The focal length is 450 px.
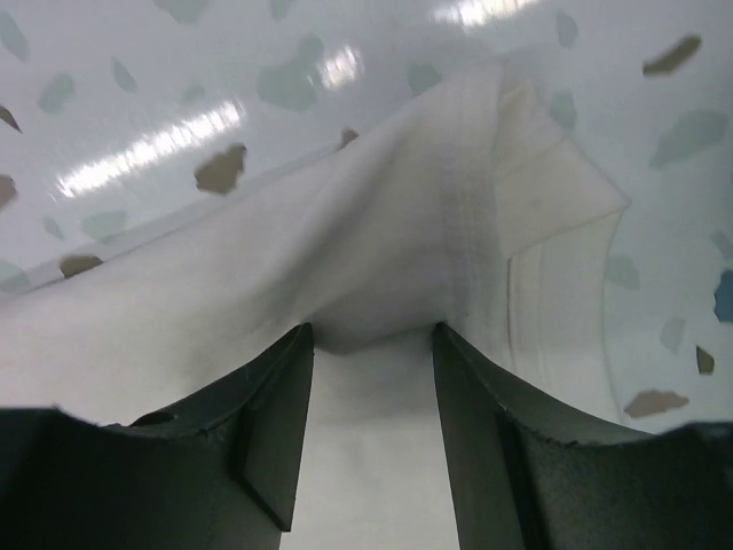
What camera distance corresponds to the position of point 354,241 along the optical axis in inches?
5.43

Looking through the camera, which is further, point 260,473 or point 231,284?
point 231,284

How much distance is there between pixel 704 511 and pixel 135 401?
181 millimetres

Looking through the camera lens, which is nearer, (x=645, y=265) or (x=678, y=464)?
(x=678, y=464)

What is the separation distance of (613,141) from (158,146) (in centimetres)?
13.0

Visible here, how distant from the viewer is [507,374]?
10.1 centimetres

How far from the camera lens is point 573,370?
0.504 feet

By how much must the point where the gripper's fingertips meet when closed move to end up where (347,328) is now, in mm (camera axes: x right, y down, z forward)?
(-8, -3, 2)

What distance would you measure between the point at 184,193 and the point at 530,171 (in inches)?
4.04

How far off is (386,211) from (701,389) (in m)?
0.13

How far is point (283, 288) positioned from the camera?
5.71 inches

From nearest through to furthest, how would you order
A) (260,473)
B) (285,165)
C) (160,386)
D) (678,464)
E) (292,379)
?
(678,464)
(260,473)
(292,379)
(285,165)
(160,386)

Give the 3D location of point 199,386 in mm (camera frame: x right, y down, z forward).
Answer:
(-65, 38, 165)

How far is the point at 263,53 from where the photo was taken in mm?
120

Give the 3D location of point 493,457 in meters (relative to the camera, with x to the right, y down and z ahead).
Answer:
(0.020, 0.029, 0.075)

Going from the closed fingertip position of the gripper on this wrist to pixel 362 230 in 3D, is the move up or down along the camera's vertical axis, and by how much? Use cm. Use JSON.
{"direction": "up", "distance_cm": 3.3}

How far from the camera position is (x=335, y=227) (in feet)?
0.44

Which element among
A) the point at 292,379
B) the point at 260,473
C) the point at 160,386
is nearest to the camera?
the point at 260,473

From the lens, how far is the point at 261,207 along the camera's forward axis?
13.6 centimetres

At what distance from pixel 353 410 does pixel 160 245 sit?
87mm

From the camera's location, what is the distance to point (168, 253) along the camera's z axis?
144 mm

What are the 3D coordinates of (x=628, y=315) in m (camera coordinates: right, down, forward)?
(0.082, 0.011, 0.145)

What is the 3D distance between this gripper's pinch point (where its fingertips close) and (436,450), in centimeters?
5.7

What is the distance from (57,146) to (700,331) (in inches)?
8.25

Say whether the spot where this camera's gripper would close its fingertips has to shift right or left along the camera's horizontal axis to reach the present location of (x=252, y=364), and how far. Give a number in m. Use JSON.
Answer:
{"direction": "left", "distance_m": 0.028}

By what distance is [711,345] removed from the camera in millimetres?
147

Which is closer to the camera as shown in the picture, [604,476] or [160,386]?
[604,476]
